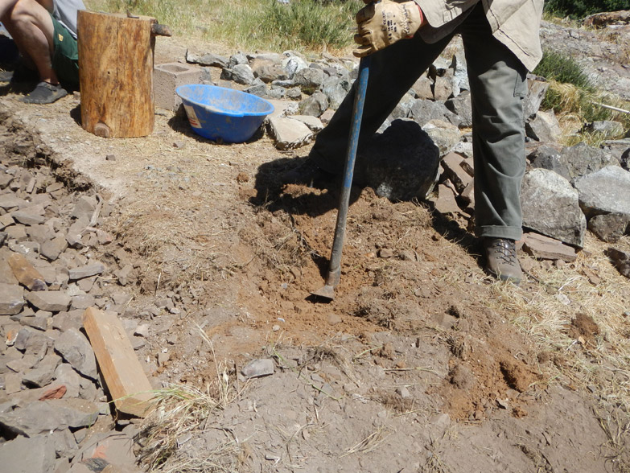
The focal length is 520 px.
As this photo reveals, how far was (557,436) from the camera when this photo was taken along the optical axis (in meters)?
2.04

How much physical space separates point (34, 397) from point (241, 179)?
1.84 meters

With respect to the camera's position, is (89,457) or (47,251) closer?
(89,457)

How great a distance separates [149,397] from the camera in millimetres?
2064

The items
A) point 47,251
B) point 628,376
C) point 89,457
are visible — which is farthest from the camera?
point 47,251

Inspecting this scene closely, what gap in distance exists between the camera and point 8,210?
314cm

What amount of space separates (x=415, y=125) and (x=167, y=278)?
1873 mm

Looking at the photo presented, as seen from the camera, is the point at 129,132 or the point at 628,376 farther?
the point at 129,132

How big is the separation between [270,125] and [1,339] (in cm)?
257

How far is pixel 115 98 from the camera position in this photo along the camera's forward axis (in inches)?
150

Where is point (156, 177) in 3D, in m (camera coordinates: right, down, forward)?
(-1.03, -0.38, 3.37)

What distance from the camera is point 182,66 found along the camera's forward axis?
475cm

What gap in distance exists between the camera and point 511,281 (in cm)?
281

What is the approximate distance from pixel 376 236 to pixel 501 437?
135cm

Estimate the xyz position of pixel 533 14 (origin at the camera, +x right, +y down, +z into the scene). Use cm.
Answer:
(110, -112, 261)

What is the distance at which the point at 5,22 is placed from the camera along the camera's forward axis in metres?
4.11

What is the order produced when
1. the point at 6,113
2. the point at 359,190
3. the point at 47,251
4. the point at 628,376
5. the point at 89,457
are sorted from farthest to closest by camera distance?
the point at 6,113, the point at 359,190, the point at 47,251, the point at 628,376, the point at 89,457

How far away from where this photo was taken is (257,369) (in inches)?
84.3

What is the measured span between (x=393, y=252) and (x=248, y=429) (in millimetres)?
1393

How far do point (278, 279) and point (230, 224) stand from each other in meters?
0.45

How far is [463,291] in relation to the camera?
106 inches

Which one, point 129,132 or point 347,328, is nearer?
point 347,328

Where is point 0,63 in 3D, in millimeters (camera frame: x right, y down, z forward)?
(-2920, -1610, 4812)
